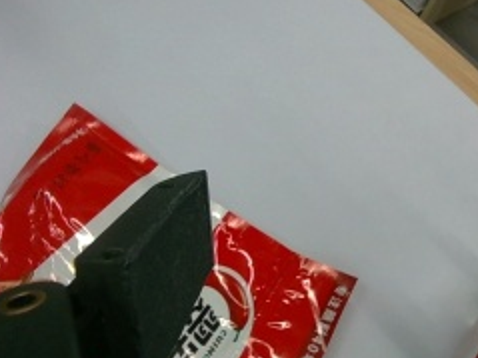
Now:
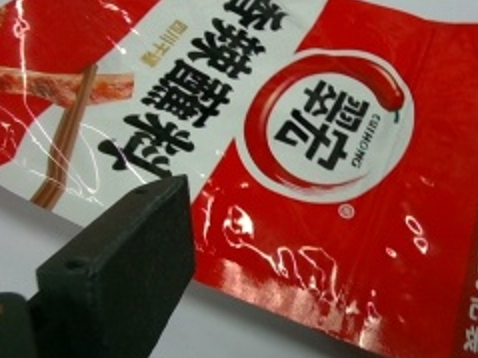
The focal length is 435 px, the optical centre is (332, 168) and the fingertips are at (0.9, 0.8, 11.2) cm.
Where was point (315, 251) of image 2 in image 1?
out of view
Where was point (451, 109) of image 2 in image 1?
[275, 336]
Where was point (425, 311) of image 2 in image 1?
out of view
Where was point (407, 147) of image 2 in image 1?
out of view
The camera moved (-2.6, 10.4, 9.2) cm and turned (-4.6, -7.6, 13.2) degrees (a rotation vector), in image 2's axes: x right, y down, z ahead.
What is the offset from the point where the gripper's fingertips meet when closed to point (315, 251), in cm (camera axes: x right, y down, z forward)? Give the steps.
Match in image 1: out of view, so can't triangulate
Depth ≈ 13.5 cm
Right of the camera = (x − centre x) × depth / focal length = (315 − 332) × 13.5 / 435 = -0.5 cm
Down from the camera = (y − centre y) × depth / focal length = (251 − 168) × 13.5 / 435 = 2.6 cm
Offset = (right, down, depth) − fingertips = (-0.5, 2.6, 13.5) − (0.9, 0.8, 11.2) = (-1.4, 1.8, 2.3) cm
If I closed now, would that point be between the fingertips? no
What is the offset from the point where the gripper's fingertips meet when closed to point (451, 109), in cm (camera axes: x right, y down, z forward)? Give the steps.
Match in image 1: (275, 336)
Lens distortion: small
Without the rotation = (275, 336) rotated by (4.6, 7.6, -13.2) degrees = (368, 299)
Parallax in y = 299 − 109 = 190 px
Pixels from centre = 299 − 168 = 131 px
Depth = (focal length × move down − pixels from centre × move ahead) / parallax = (435 × 10.4 − 131 × 9.2) / 190 = (4524 − 1205.2) / 190 = 3318.8 / 190 = 17.5 cm
Right of the camera = (x − centre x) × depth / focal length = (451 − 332) × 17.5 / 435 = 4.8 cm
Down from the camera = (y − centre y) × depth / focal length = (109 − 168) × 17.5 / 435 = -2.4 cm
Offset = (right, down, depth) − fingertips = (4.8, -2.4, 17.5) − (0.9, 0.8, 11.2) = (3.9, -3.2, 6.3) cm
If I closed now, would that point be between the fingertips? no
